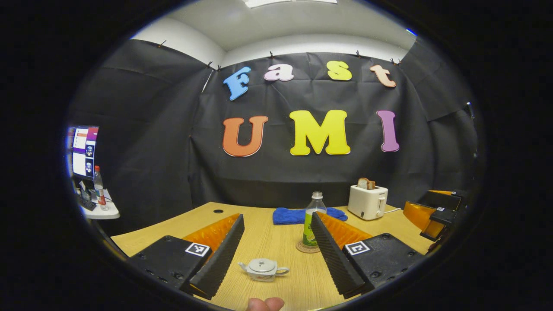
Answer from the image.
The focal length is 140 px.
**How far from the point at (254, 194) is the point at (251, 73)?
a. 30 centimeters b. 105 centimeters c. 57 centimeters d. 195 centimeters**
b. 105 centimeters

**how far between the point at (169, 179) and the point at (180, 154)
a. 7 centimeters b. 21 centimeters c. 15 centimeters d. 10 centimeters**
b. 21 centimeters

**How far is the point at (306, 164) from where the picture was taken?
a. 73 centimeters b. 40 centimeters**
a. 73 centimeters

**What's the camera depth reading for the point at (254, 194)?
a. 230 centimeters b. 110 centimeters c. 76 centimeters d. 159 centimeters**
c. 76 centimeters

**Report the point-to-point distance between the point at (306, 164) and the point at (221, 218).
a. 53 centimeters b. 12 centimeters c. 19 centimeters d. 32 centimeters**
a. 53 centimeters

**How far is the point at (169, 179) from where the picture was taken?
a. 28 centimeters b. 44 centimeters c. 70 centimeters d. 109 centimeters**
c. 70 centimeters

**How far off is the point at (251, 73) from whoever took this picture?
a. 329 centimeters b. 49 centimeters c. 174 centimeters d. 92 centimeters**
d. 92 centimeters

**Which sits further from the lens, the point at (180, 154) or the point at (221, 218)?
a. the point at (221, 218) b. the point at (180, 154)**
b. the point at (180, 154)

